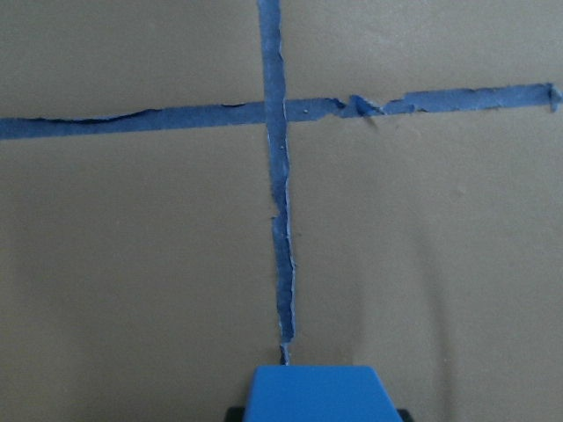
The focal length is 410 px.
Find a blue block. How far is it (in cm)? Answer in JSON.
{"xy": [286, 393], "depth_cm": 14.1}
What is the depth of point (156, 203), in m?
0.185
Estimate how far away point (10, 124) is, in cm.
18.5
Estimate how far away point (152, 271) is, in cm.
18.5
